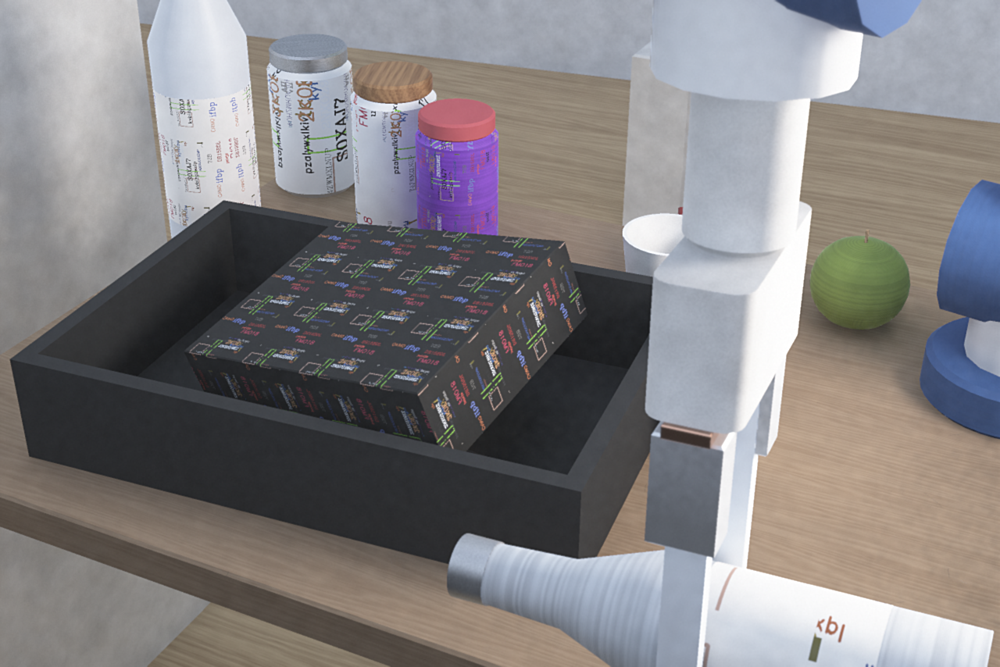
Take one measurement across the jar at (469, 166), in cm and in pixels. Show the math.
Actual size ≈ 6.6 cm
Opposite edges: (416, 166), (498, 166)
Size in pixels = 498 − 416 = 82 px
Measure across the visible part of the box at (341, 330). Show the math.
Actual size ≈ 23.0 cm
Opposite edges: (219, 320), (555, 349)
Size in pixels = √((555 − 219)² + (349 − 320)²) = 337 px
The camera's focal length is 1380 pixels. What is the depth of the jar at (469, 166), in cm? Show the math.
Depth = focal length × actual size / size in pixels = 1380 × 6.6 / 82 = 111.1 cm
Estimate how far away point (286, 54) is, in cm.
120.8
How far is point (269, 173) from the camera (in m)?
2.916
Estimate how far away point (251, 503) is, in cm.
85.5
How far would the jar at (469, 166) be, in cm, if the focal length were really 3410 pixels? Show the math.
Depth = focal length × actual size / size in pixels = 3410 × 6.6 / 82 = 274.5 cm
